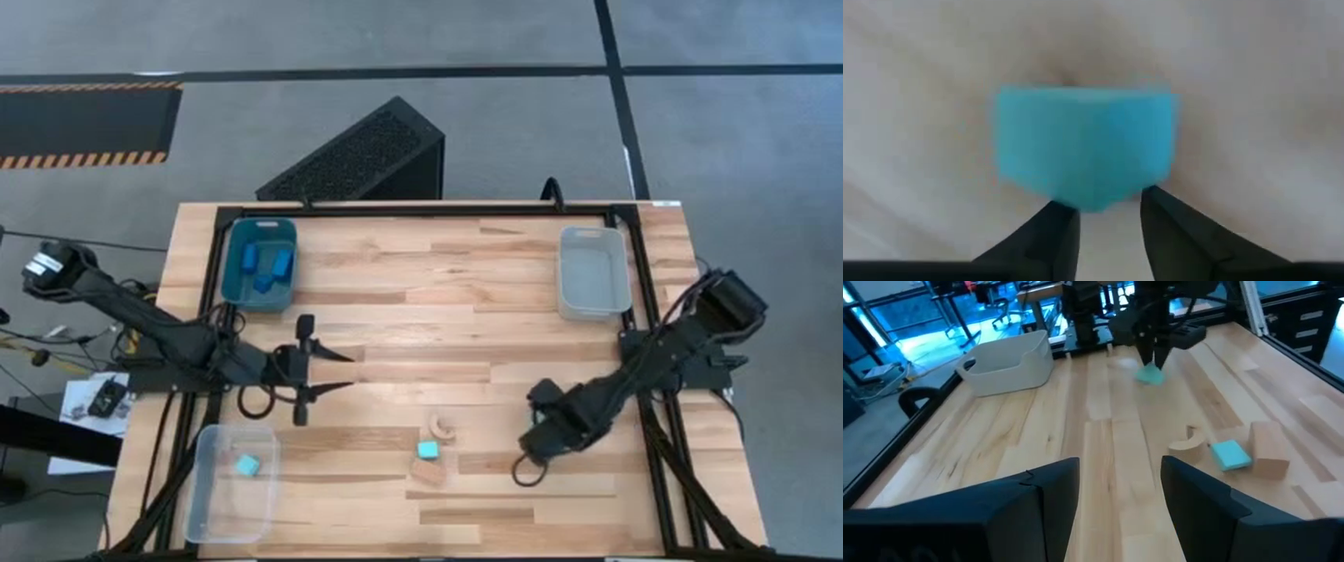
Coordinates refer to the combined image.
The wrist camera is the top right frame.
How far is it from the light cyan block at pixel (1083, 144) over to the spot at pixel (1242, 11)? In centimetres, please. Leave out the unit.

6.1

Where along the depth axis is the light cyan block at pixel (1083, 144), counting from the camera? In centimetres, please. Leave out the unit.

8.7

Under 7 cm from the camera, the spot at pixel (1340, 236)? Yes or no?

no

